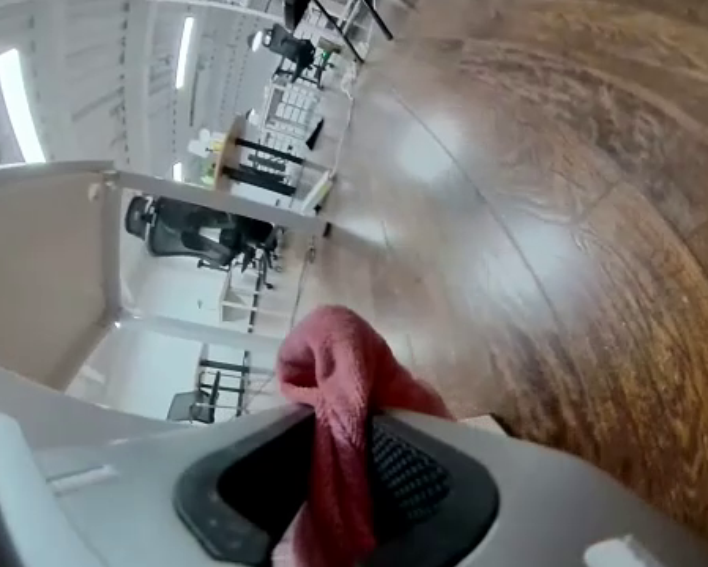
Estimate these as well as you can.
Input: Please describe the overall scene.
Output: A pinkish-red cloth is held between the dark pads of a pale gripper in the foreground. Behind it is a bright room with white walls, ceiling lights, black office chairs and tables. A glossy brown floor fills the right side of the tilted, wide-angle view.
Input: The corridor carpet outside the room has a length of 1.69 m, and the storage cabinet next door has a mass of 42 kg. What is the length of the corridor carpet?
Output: The corridor carpet has a length of 1.69 m.
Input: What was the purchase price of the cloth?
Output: The price of the cloth cannot be determined from the photo.
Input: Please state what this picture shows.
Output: The picture shows a gripper holding a reddish cloth above a brown floor in a room with office chairs and tables.
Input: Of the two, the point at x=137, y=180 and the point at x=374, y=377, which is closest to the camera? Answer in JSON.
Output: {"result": "point at x=374, y=377"}
